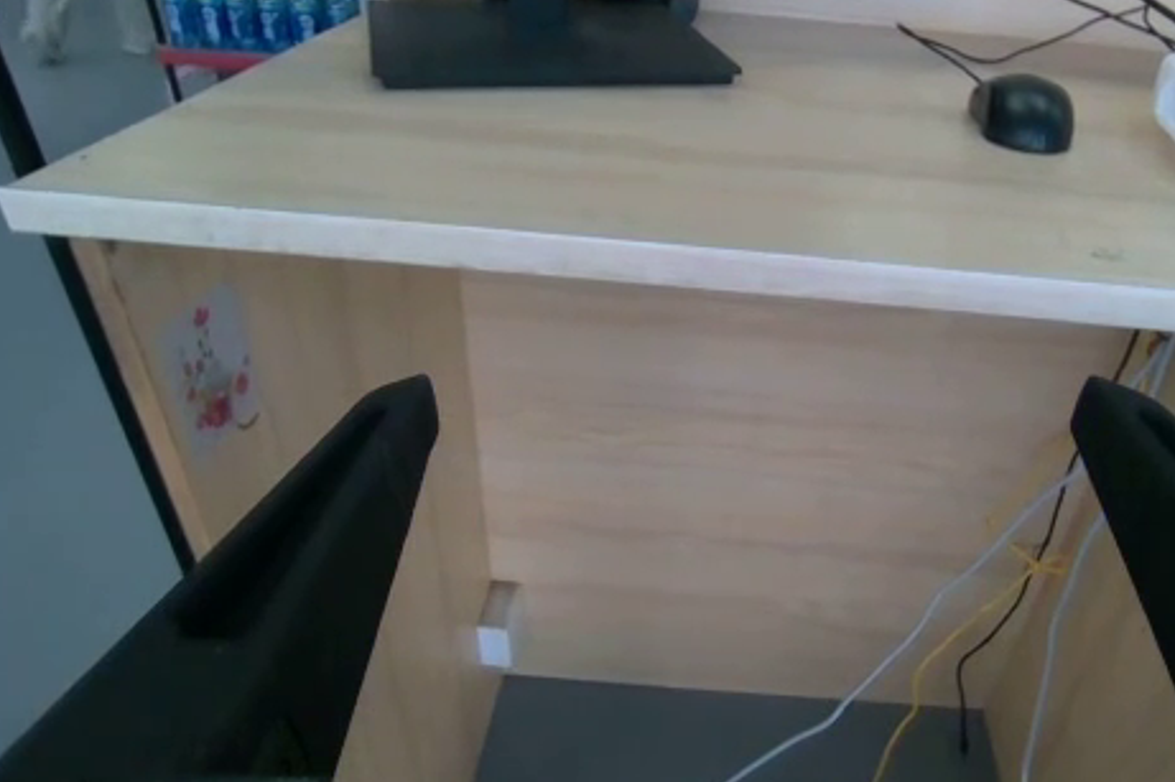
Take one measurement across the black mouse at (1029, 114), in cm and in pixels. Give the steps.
True span ≈ 5.7 cm
Edge pixels: (972, 114), (1071, 114)
Apparent span = 1071 − 972 = 99 px
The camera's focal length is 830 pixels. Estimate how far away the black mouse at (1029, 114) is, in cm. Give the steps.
Depth = focal length × true span / apparent span = 830 × 5.7 / 99 = 47.8 cm
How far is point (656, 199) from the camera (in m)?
0.36
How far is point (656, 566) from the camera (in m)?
1.20
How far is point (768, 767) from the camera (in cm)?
126.2
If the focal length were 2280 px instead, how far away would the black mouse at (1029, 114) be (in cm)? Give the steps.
Depth = focal length × true span / apparent span = 2280 × 5.7 / 99 = 131.3 cm
